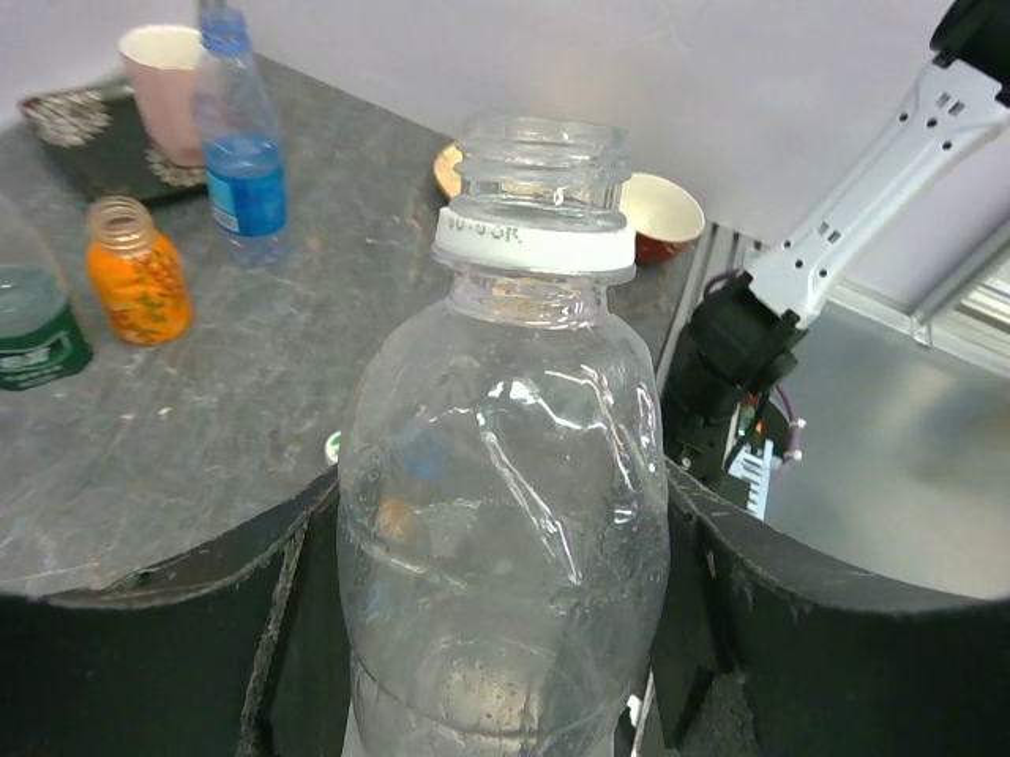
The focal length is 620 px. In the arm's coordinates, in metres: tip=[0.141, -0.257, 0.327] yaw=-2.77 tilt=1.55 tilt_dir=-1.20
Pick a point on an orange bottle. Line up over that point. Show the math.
Orange bottle: pixel (138, 272)
Spot straight below the gripper: (507, 457)
Gap right in the image ~ -0.237 m
Gap up in the image ~ 0.267 m
Image right, in the arm's axes = (cos(yaw), sin(yaw)) = (cos(-2.77), sin(-2.77)) = (-0.932, -0.363)
Image up, in the arm's axes = (-sin(yaw), cos(yaw)) = (0.363, -0.932)
Move = gap right * image right + gap up * image up = -0.237 * (-0.932, -0.363) + 0.267 * (0.363, -0.932) = (0.318, -0.163) m
Target = tip + move = (0.141, -0.257) + (0.318, -0.163) = (0.459, -0.420) m
Length of the move = sqrt(0.318**2 + (-0.163)**2) = 0.357 m
Lined up to begin with (within 0.02 m)? 0.357 >= 0.02, so no
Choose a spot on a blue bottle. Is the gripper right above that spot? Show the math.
Blue bottle: pixel (240, 142)
Spot straight below the gripper: (507, 457)
Gap right in the image ~ -0.184 m
Gap up in the image ~ 0.369 m
Image right, in the arm's axes = (cos(yaw), sin(yaw)) = (cos(-2.77), sin(-2.77)) = (-0.932, -0.363)
Image up, in the arm's axes = (-sin(yaw), cos(yaw)) = (0.363, -0.932)
Move = gap right * image right + gap up * image up = -0.184 * (-0.932, -0.363) + 0.369 * (0.363, -0.932) = (0.305, -0.277) m
Target = tip + move = (0.141, -0.257) + (0.305, -0.277) = (0.446, -0.534) m
Length of the move = sqrt(0.305**2 + (-0.277)**2) = 0.412 m
Lined up (within 0.02 m)? 0.412 >= 0.02, so no
